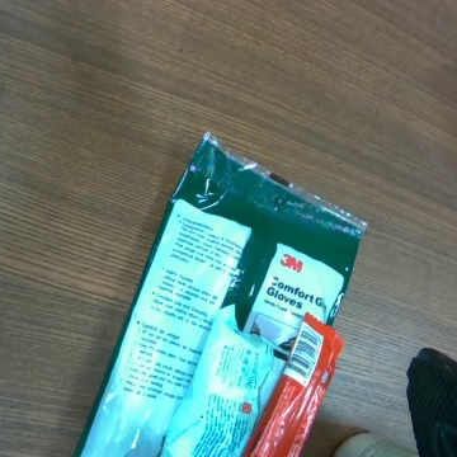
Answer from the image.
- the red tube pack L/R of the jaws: Right
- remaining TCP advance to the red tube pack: 0.084 metres
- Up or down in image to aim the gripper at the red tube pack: Down
